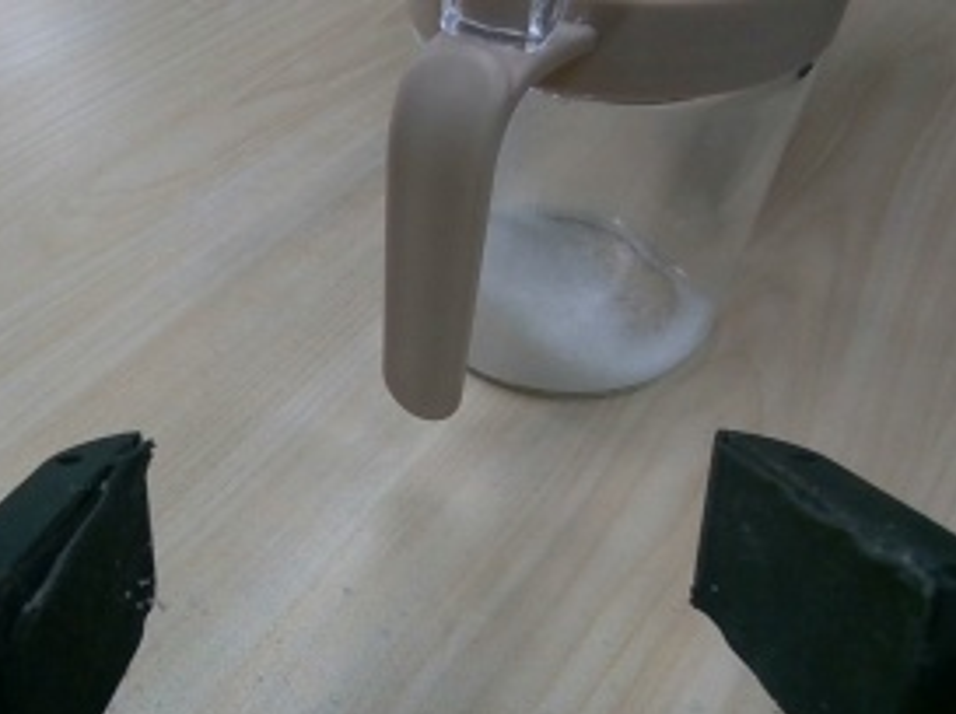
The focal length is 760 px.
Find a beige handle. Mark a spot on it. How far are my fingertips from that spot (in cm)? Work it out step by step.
Where the fingertips would meet: pixel (432, 471), depth ≈ 11.4 cm
Beige handle: pixel (467, 78), depth ≈ 11.1 cm
Forward = object depth - fingertip depth = 11.1 - 11.4 = -0.3 cm
Right of the fingertips ≈ 0.5 cm
Down from the fingertips ≈ -5.7 cm
Straight-line distance = √(forward² + right² + down²) = √((-0.3)² + 0.5² + (-5.7)²) = 5.7 cm
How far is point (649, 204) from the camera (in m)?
0.152
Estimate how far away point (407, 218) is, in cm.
12.4
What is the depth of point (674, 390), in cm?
18.7
